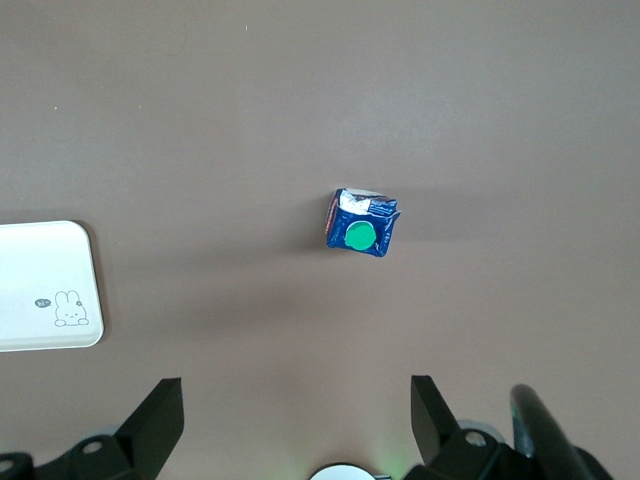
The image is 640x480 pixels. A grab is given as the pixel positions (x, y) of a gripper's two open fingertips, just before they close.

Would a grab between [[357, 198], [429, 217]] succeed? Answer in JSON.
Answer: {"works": false, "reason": "finger_hits_object"}

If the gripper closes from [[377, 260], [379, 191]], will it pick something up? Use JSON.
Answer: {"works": true}

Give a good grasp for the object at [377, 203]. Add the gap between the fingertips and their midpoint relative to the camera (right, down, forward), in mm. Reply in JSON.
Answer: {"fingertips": [[325, 215], [401, 230]], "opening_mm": 90, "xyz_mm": [48, -21, 451]}

